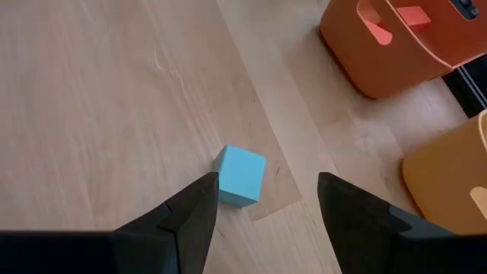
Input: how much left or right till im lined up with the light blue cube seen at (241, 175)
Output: left: 0.013 meters
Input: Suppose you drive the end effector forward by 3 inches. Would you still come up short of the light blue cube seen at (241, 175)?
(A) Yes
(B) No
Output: (B)
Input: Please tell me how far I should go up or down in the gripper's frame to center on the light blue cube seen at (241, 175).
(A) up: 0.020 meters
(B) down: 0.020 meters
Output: (B)
